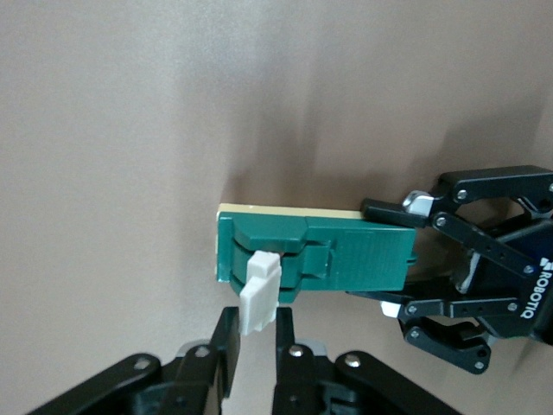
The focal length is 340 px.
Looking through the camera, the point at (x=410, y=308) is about 21.1 centimetres away.
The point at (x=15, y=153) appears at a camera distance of 19.3 centimetres.
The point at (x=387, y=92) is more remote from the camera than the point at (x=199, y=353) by 8.0 centimetres.
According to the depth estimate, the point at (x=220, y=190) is 20.9 centimetres from the camera.
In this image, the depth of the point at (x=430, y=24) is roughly 18.8 centimetres.
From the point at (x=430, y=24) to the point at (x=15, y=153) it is 25.0 centimetres.
